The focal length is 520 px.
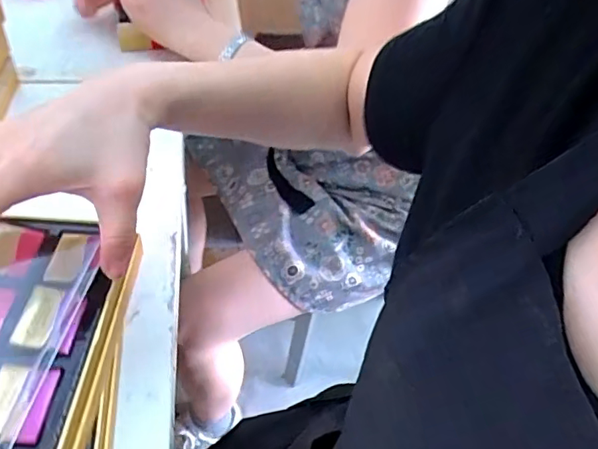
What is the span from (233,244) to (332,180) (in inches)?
28.03

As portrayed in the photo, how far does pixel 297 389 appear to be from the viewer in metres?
1.141

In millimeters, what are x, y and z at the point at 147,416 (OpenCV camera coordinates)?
(-96, 121, 318)

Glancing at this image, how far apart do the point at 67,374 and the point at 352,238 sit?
0.505m

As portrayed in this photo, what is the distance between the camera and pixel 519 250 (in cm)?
19.3

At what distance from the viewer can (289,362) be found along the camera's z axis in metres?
1.178

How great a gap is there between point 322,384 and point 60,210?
3.017ft

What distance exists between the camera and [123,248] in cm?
28.8

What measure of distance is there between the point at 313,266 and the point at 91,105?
1.514 ft

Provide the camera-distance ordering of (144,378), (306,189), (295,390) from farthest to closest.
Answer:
1. (295,390)
2. (306,189)
3. (144,378)

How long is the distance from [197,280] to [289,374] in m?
0.570

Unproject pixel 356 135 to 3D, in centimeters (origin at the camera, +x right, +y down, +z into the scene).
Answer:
(4.6, -7.2, 43.2)

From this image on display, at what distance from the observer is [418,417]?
22.0 cm

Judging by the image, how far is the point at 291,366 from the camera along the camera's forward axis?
117.6cm

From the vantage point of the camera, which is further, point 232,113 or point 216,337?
point 216,337

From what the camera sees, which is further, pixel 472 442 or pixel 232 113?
pixel 232 113

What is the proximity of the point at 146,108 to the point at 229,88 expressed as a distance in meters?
0.071

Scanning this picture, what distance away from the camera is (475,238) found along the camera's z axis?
0.210 m

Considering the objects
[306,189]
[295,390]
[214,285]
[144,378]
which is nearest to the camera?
[144,378]

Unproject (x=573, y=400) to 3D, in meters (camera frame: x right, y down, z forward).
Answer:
(0.086, 0.056, 0.169)

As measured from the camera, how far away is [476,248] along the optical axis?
0.209 meters

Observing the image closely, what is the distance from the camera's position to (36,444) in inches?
9.28
